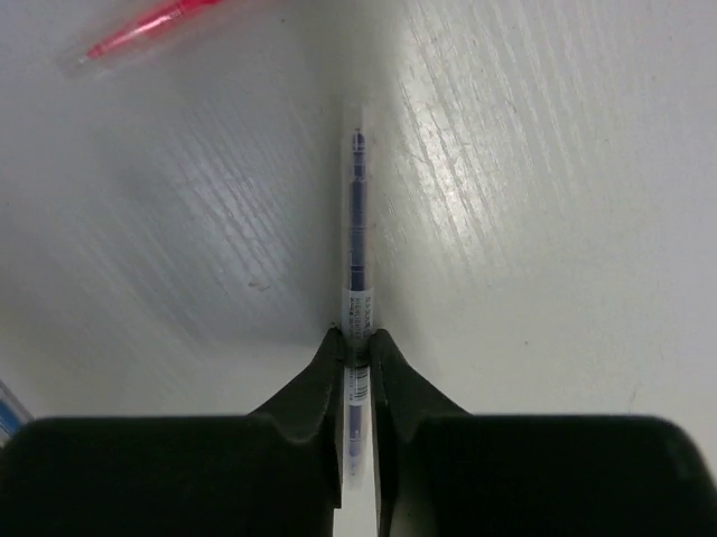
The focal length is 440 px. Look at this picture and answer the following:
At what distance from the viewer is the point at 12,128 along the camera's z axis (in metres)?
0.109

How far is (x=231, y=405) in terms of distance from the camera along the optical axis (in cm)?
16.1

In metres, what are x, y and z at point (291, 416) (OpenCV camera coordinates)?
(-0.013, 0.025, 0.077)

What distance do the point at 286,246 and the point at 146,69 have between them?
5.6 cm

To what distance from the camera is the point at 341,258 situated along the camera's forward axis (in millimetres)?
133

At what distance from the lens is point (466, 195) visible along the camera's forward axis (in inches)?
4.96

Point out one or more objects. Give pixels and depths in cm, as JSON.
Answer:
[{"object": "worktop", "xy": [538, 168], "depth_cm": 12.3}, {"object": "red pen", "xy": [157, 22], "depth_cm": 10.0}]

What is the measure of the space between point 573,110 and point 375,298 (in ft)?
0.253

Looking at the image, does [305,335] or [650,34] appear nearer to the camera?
[650,34]

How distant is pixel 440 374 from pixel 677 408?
0.104m

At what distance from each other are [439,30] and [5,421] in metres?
0.191

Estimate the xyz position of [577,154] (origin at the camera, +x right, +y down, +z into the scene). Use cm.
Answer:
(5.9, -3.3, 12.2)

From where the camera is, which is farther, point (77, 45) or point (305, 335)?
point (305, 335)

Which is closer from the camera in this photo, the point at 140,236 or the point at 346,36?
the point at 346,36

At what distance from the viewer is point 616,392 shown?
17.1 cm

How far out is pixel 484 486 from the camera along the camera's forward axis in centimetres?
3.2

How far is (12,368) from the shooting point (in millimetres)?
146

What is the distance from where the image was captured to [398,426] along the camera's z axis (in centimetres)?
7.0
